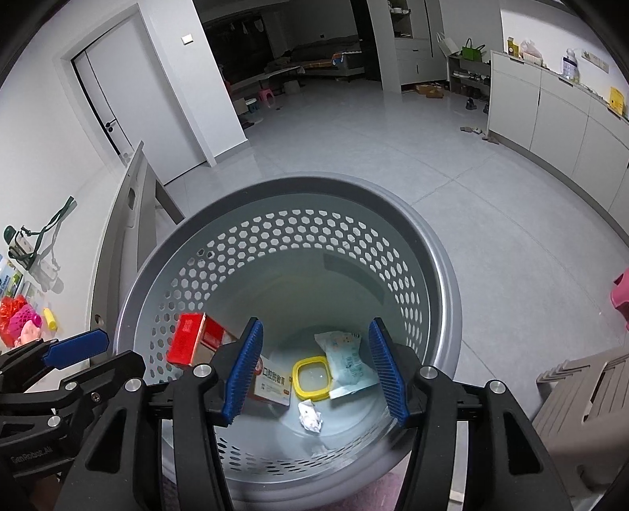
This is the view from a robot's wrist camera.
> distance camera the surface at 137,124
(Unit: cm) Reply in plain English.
The surface at 137,124 is at a depth of 164.8 centimeters.
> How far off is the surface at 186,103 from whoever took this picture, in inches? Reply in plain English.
The depth of the surface at 186,103 is 63.4 inches.
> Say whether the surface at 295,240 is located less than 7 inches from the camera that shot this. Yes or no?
no
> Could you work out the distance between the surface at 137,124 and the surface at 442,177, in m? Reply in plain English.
A straight line from the surface at 137,124 to the surface at 442,177 would be 2.658 meters long.
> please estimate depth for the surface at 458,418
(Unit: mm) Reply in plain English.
The depth of the surface at 458,418 is 58 millimeters.
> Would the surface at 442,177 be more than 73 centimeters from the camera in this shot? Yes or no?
yes
